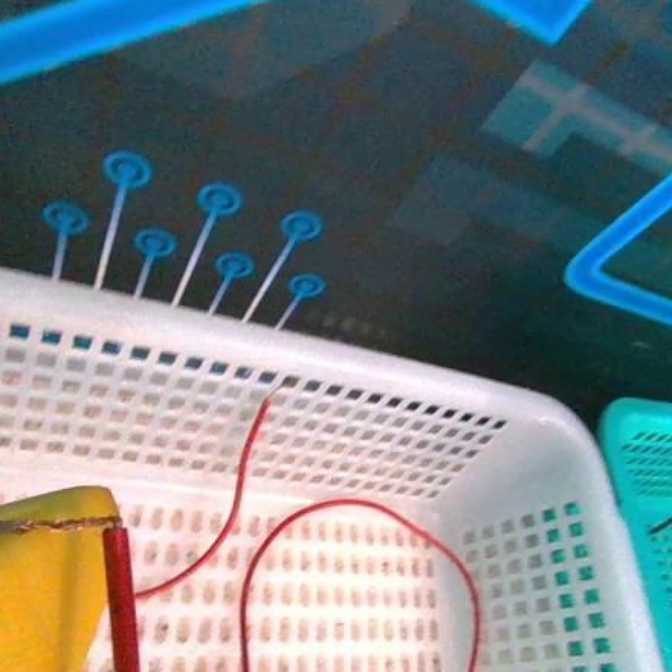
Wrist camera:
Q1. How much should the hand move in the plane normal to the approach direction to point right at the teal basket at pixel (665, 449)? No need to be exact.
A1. right 17 centimeters, down 19 centimeters

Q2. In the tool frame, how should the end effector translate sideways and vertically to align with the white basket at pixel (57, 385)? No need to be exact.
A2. left 14 centimeters, down 6 centimeters

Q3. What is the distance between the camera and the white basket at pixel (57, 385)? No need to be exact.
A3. around 24 centimeters

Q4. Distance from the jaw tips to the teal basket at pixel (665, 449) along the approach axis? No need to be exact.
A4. around 24 centimeters

